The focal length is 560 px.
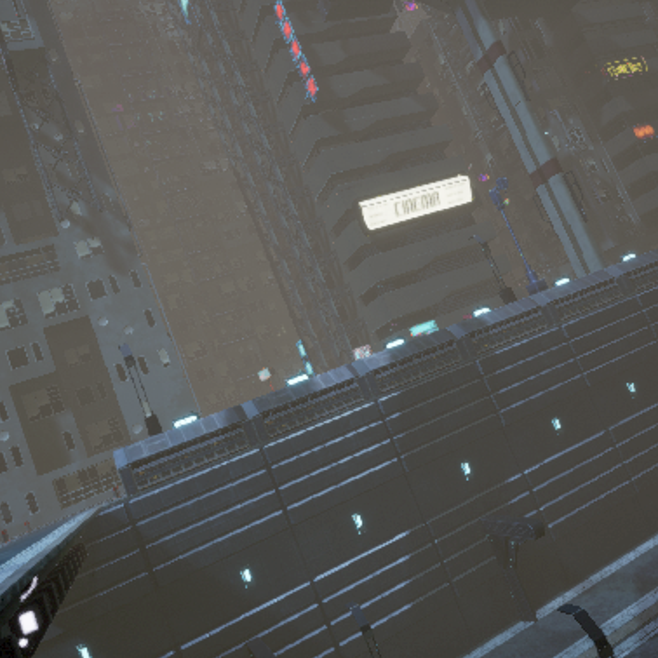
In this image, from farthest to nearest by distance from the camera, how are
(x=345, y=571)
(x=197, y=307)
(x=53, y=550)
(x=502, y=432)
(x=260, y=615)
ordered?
(x=197, y=307) > (x=502, y=432) > (x=345, y=571) > (x=260, y=615) > (x=53, y=550)

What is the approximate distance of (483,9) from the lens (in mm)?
39860

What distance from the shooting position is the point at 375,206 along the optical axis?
1675 inches

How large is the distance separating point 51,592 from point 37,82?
39622 mm

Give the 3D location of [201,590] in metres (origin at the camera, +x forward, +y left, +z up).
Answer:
(21.94, 5.23, -10.65)

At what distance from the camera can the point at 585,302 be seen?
33.1 meters

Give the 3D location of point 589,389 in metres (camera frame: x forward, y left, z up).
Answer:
(31.21, -14.03, -3.32)

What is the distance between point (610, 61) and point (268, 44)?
105 ft

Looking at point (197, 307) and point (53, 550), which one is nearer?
point (53, 550)

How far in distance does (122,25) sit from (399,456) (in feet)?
229

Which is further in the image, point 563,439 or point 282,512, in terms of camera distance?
point 563,439

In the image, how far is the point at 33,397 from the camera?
3557cm

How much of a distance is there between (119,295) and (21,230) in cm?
1058

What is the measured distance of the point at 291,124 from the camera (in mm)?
46264

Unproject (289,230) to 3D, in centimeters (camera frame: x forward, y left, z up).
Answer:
(4792, 350, 836)

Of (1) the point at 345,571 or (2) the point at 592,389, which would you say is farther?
(2) the point at 592,389

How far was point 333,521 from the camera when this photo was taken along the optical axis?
2453 centimetres

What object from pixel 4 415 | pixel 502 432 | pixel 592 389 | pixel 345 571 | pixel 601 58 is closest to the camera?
pixel 345 571

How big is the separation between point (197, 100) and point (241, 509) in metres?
62.7

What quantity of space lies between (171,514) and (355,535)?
8.22 meters

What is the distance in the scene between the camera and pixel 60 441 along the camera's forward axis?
116 feet

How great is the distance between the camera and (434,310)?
4445cm

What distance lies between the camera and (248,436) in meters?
24.4
